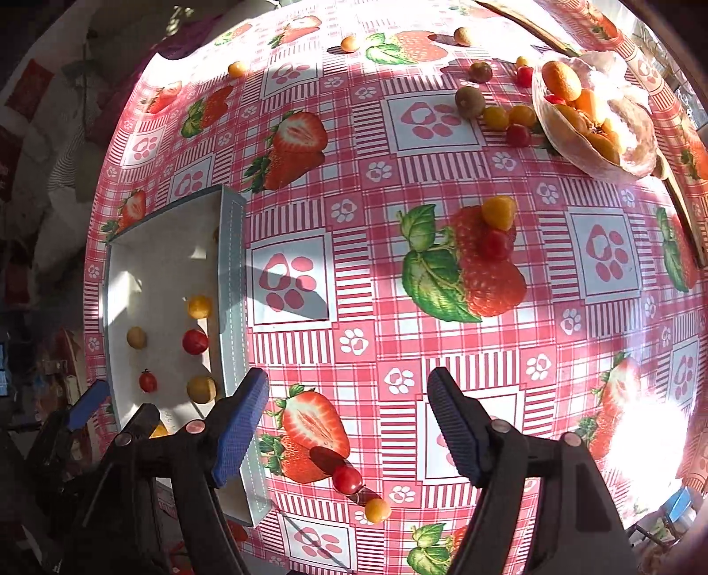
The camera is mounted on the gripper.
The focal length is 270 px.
Work out how far the surface at (494, 323) is from the camera's viewpoint. Tell me briefly.
Answer:
Close to 0.162m.
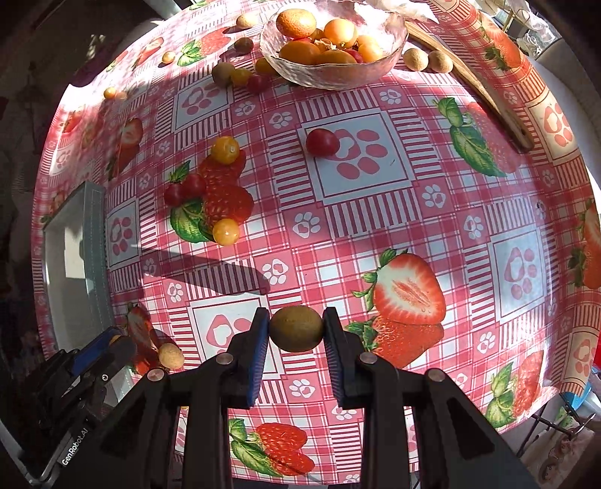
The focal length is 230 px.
Work out how far the surface at (222, 69) is from the camera's viewpoint. Tell me briefly.
Answer:
Close to 0.167m.
